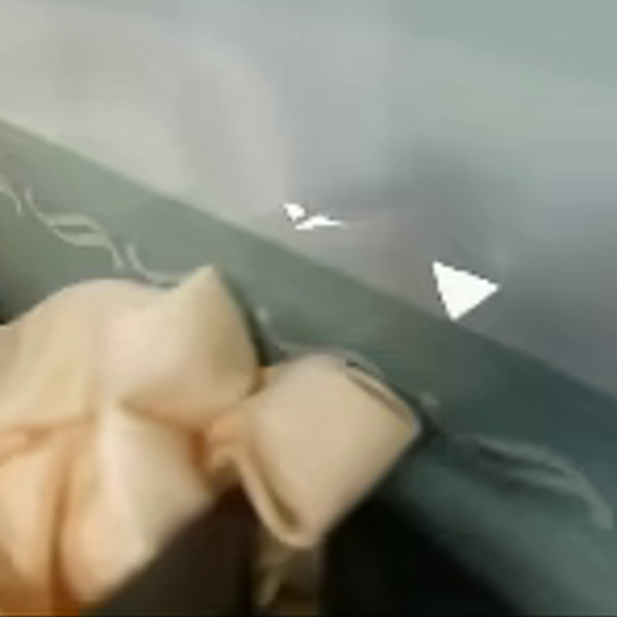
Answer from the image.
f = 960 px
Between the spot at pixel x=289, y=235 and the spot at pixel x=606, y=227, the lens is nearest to the spot at pixel x=606, y=227.
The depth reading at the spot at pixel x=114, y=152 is 0.199 m.
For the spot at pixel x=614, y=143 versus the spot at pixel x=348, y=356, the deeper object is the spot at pixel x=348, y=356.
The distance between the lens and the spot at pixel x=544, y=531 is 0.165 m.
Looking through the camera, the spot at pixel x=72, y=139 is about 0.210 m away.
